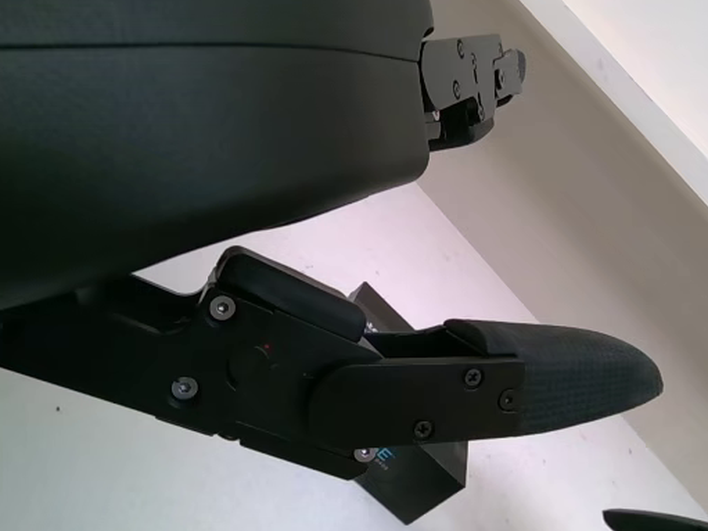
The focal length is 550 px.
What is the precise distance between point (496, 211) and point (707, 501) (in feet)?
1.311

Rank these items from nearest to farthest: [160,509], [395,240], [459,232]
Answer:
[160,509], [395,240], [459,232]

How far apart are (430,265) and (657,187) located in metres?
0.231

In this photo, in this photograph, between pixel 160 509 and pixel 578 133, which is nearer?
pixel 160 509

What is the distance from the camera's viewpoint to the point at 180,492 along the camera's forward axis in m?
0.173

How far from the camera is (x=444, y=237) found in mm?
532

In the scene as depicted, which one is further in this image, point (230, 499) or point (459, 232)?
point (459, 232)

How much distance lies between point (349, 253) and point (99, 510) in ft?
0.804

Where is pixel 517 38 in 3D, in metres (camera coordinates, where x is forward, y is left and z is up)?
(0.497, -0.150, 0.208)

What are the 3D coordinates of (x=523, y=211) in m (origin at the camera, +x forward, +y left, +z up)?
(0.557, -0.175, 0.056)

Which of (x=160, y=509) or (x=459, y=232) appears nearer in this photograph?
(x=160, y=509)

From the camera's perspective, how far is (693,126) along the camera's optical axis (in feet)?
1.583

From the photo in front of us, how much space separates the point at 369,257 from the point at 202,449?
0.224 m

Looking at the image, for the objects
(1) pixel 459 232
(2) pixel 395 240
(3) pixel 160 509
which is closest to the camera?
(3) pixel 160 509

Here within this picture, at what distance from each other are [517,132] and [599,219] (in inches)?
4.67

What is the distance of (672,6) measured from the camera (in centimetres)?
46.5

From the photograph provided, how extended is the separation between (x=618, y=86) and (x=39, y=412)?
0.471 meters

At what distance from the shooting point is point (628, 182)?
1.652 feet

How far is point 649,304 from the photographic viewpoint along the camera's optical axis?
1.748ft

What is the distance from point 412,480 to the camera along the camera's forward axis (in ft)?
0.725

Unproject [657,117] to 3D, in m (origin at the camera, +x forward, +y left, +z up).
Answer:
(0.447, -0.255, 0.125)

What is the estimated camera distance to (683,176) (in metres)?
0.451

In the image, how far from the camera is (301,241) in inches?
13.43
